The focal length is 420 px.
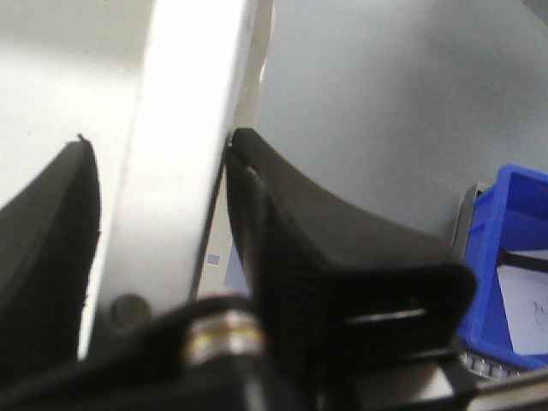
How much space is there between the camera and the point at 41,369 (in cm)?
7.5

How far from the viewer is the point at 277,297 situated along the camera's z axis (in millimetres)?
79

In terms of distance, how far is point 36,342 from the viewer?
72 millimetres

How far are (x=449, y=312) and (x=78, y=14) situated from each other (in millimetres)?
284

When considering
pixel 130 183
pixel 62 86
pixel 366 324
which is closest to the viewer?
pixel 366 324

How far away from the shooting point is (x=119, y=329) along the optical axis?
76 millimetres

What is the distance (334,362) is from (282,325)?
17mm

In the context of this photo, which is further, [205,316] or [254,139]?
[254,139]

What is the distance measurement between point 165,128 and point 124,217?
21 millimetres

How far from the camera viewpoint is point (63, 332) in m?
0.087

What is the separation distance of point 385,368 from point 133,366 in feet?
0.116

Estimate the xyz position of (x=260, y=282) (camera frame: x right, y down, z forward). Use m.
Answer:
(-0.003, 0.020, 0.092)

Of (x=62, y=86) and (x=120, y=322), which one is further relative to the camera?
(x=62, y=86)

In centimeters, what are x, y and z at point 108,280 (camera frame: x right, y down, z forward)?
(-3.0, 1.6, 7.8)

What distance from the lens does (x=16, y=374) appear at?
66mm

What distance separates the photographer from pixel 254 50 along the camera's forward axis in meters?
0.183

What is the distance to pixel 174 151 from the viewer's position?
0.296 ft
